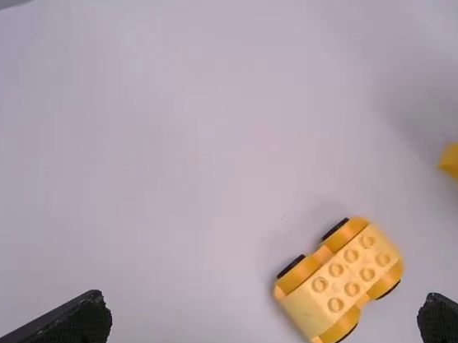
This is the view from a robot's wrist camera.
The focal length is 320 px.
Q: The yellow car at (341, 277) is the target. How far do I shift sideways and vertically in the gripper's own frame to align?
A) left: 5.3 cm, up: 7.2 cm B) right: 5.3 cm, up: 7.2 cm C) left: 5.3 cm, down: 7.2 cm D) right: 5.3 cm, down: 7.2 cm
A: D
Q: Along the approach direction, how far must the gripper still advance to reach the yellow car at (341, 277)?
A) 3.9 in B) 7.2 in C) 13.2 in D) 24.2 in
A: A
